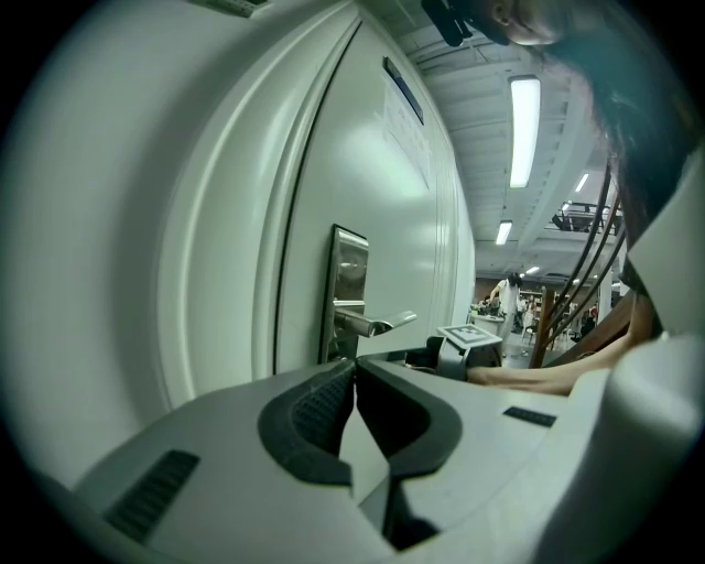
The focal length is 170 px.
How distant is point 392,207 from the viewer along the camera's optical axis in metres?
0.330

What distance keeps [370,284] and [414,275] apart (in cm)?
20.8

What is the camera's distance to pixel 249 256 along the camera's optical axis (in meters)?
0.134

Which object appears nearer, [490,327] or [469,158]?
[469,158]

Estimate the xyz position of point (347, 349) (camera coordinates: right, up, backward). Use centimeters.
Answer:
(-0.9, -10.3, -23.7)

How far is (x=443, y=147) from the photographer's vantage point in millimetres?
737

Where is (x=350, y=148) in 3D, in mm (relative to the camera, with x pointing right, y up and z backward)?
(-5, 214, -226)

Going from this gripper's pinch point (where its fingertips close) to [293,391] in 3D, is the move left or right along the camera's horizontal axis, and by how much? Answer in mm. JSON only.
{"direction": "left", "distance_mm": 35}

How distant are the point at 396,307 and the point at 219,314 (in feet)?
1.086

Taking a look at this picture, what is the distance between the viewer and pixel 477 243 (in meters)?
3.241

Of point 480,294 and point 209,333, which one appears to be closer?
point 209,333

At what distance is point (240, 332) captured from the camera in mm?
130

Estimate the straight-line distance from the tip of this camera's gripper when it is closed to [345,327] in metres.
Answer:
0.117

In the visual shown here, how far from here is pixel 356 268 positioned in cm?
24.2

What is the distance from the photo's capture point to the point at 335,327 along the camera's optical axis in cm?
21.7

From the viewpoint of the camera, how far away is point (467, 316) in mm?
2499

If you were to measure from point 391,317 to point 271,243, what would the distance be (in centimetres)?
17.8

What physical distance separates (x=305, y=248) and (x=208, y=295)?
0.112 m

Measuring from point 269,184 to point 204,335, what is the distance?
0.479 ft

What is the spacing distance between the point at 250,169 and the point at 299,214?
2.76 inches

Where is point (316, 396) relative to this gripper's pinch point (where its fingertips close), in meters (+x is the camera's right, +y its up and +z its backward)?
(-0.026, -0.002, 0.041)

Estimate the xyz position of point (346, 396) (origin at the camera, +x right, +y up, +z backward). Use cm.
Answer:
(-0.5, -7.2, -9.2)

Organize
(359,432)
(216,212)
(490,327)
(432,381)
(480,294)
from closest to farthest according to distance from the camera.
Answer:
1. (432,381)
2. (216,212)
3. (359,432)
4. (490,327)
5. (480,294)

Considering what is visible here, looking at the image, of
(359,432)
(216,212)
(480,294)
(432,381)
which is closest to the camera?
(432,381)

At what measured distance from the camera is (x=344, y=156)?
21.8cm

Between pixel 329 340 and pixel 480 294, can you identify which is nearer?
pixel 329 340

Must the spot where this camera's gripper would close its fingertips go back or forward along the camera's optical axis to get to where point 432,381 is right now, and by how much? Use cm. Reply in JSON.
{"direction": "back", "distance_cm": 3.8}
